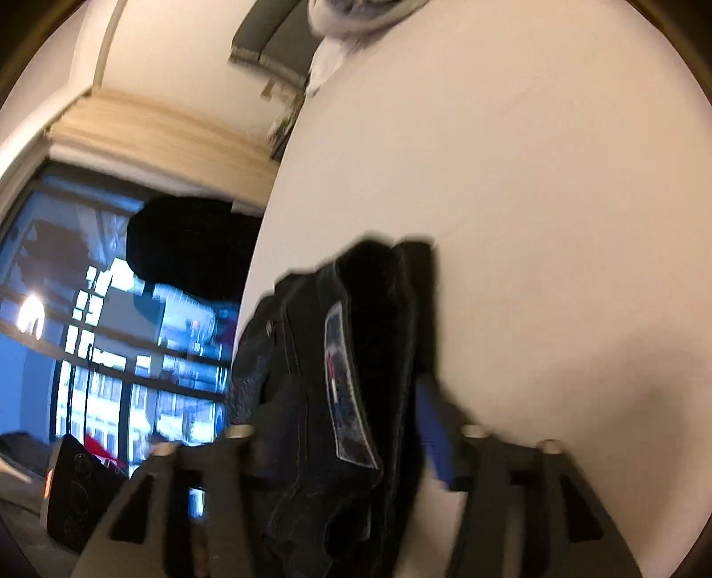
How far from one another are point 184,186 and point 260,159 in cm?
59.3

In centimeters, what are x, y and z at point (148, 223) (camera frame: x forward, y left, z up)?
(98.8, 99.6, 40.3)

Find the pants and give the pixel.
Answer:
(352, 377)

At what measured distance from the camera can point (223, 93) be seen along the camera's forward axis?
148.9 cm

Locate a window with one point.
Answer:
(111, 333)

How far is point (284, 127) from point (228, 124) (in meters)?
0.60

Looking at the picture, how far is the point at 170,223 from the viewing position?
1053mm

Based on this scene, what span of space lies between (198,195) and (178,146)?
651 mm

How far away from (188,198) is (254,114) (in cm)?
115.2

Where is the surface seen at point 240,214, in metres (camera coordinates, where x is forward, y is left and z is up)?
(1.302, 0.615, 0.495)

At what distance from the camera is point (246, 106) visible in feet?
5.36

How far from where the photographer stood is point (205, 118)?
62.27 inches

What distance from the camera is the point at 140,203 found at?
1.33m

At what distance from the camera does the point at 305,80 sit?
1366 mm

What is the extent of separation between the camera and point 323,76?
1.00 meters

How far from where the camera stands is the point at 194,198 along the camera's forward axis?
1175mm
